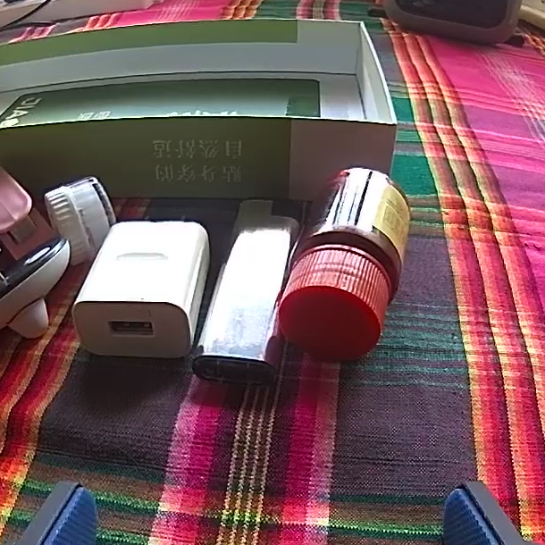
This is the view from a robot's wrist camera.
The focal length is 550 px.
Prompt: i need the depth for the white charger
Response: The white charger appears at a camera distance of 14.1 centimeters.

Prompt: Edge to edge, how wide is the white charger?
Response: Width-wise, the white charger comes in at 3.3 centimeters.

